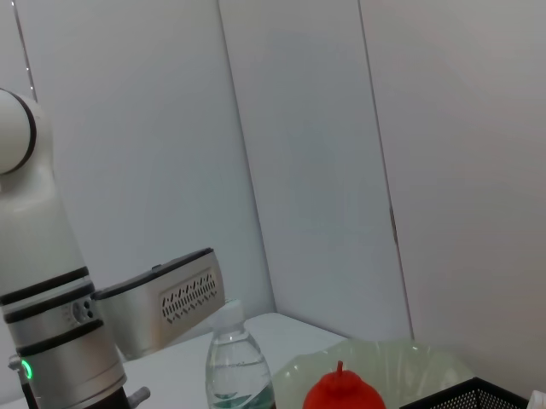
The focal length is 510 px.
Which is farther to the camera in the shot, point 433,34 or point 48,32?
point 48,32

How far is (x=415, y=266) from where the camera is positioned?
644 millimetres

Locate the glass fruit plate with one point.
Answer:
(409,362)

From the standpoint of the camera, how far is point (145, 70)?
0.90 meters

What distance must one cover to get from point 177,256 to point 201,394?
301 millimetres

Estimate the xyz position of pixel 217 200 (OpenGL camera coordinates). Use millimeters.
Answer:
(-115, 10, -978)

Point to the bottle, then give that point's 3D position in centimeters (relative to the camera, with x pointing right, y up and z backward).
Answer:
[239, 367], at (-3.4, -14.2, -45.3)

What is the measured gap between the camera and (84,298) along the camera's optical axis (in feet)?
1.17

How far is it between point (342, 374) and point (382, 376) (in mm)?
113

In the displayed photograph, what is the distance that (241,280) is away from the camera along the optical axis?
100.6 centimetres

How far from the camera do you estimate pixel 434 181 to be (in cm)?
58.5

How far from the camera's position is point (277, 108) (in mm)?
854

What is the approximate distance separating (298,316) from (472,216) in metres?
0.47

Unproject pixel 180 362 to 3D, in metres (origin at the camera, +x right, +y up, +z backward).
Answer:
(-0.158, -0.253, -0.836)

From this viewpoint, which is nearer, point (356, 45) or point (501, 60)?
point (501, 60)

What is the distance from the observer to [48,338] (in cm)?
33.9

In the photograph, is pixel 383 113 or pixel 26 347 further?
pixel 383 113

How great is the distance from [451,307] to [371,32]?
33.8cm

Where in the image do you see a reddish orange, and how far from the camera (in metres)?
[342,393], 0.509 metres

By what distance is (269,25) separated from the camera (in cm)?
82.2
